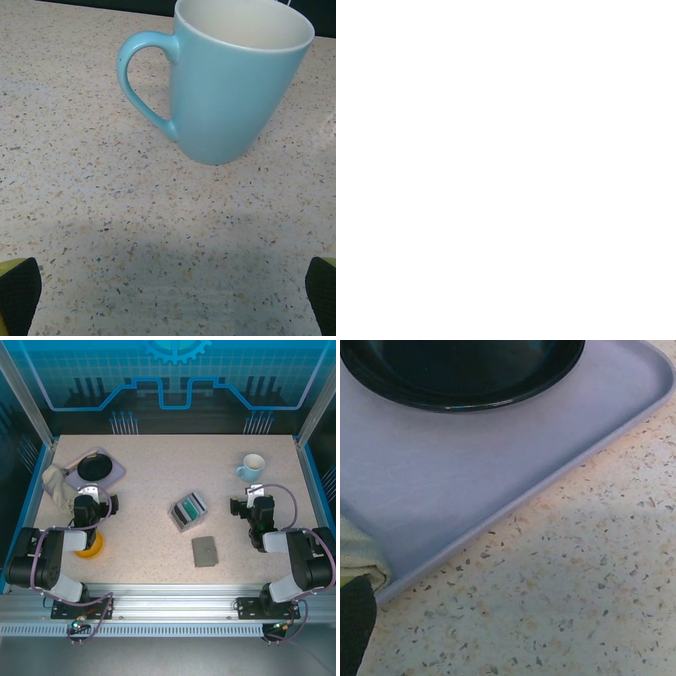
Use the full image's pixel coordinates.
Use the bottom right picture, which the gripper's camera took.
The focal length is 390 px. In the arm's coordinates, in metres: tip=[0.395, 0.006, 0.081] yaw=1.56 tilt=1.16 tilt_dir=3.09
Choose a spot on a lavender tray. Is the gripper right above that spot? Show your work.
Lavender tray: pixel (563, 435)
Going straight down, the gripper lands at: (541, 662)
Error right in the picture ~ 0.008 m
Error up in the picture ~ 0.112 m
Picture right, in the arm's axes = (cos(yaw), sin(yaw)) = (cos(1.56), sin(1.56)) = (0.011, 1.000)
Picture up, in the arm's axes = (-sin(yaw), cos(yaw)) = (-1.000, 0.011)
Move = error right * picture right + error up * picture up = 0.008 * (0.011, 1.000) + 0.112 * (-1.000, 0.011) = (-0.112, 0.009) m
Target = tip + move = (0.395, 0.006) + (-0.112, 0.009) = (0.283, 0.015) m
Length of the move = sqrt((-0.112)**2 + 0.009**2) = 0.112 m
Lined up (within 0.02 m)? 0.112 >= 0.02, so no
